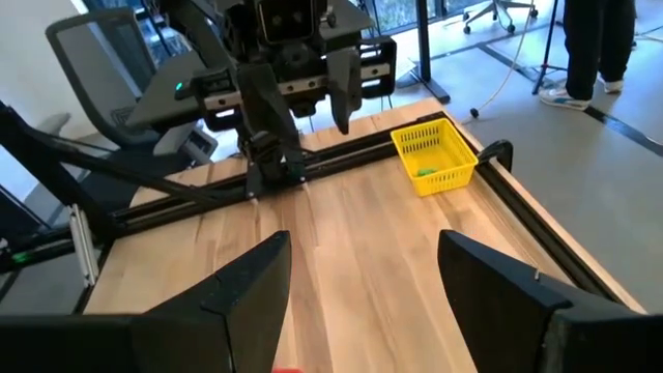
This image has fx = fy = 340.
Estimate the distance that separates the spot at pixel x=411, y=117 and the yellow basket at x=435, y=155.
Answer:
Around 14.7 centimetres.
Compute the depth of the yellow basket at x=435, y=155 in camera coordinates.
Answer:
About 66.0 centimetres from the camera.
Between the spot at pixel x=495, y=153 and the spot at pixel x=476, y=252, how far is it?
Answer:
Approximately 56.3 centimetres.
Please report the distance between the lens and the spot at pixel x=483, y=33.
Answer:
I'd estimate 314.0 centimetres.
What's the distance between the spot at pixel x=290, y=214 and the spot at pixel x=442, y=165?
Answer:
Estimated: 30.4 centimetres.
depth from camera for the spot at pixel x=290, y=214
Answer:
It's about 63.0 centimetres away.
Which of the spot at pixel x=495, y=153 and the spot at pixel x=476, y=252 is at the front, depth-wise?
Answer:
The spot at pixel x=476, y=252 is nearer the lens.
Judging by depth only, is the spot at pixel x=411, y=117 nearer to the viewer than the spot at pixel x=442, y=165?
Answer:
nope
